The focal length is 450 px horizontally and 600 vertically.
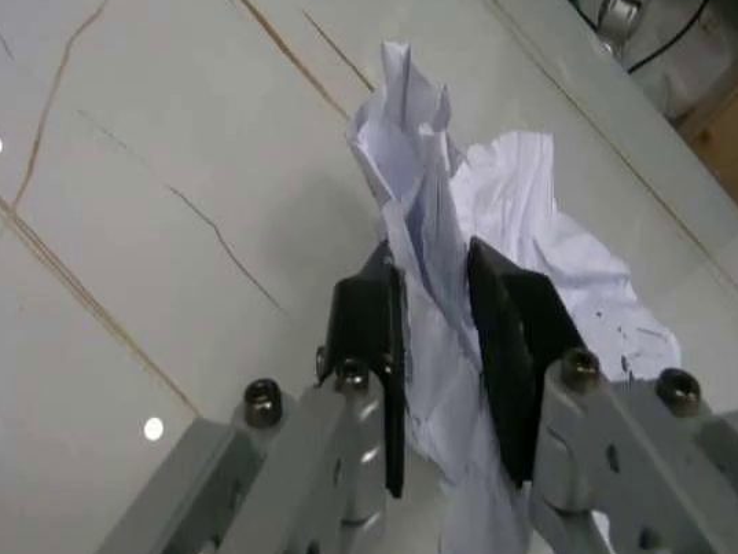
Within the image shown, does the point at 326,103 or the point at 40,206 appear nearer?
the point at 40,206

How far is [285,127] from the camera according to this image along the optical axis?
0.165 meters

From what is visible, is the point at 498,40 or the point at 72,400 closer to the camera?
the point at 72,400

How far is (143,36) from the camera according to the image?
15.1 centimetres

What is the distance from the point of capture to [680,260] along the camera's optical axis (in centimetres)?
30.1

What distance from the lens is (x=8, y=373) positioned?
9.2 centimetres

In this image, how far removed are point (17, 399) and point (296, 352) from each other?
0.061 m

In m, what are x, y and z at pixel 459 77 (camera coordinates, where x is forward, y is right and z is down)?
(0.260, 0.055, -0.089)

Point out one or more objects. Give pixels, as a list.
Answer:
- crumpled white paper (500,228)

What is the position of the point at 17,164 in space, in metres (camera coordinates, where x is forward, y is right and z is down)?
(0.111, -0.086, -0.021)

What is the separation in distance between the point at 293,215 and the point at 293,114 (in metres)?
0.039

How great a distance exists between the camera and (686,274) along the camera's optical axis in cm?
29.6

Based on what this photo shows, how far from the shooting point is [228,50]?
0.555ft

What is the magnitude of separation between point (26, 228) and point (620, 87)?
500 millimetres

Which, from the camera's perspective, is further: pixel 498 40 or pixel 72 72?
pixel 498 40

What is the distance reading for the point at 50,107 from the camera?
12.2 centimetres

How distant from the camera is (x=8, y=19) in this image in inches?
5.06
